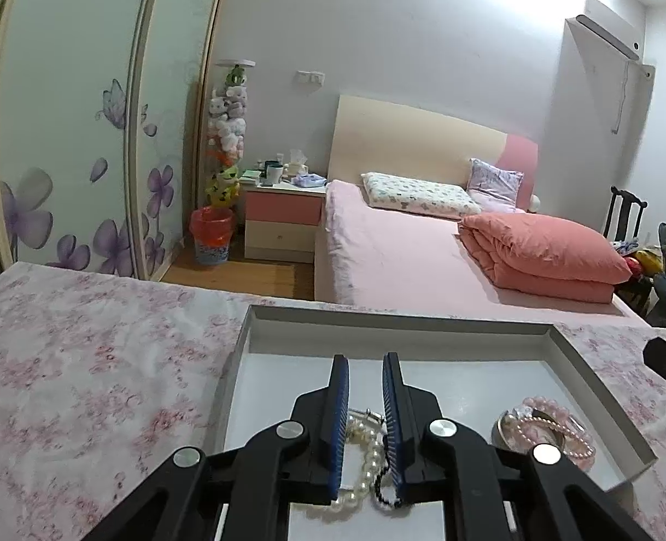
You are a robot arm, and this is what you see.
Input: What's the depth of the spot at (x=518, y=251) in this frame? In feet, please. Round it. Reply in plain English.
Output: Depth: 3 ft.
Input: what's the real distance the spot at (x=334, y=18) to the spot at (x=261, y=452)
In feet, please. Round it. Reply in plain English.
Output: Somewhere around 8 ft.
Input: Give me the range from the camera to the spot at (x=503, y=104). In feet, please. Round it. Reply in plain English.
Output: Depth: 6 ft.
